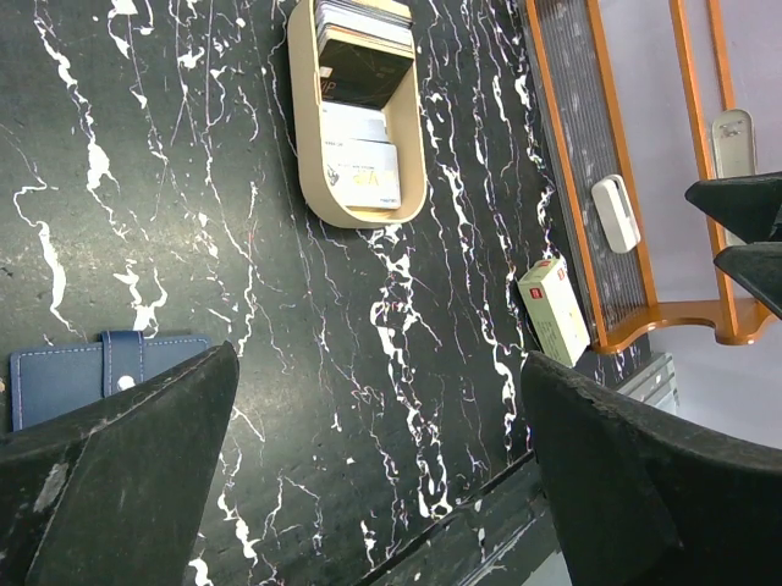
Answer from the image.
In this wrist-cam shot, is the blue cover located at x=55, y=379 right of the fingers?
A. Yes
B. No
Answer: B
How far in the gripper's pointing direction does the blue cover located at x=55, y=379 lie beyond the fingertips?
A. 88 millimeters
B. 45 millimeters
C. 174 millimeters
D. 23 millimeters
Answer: B
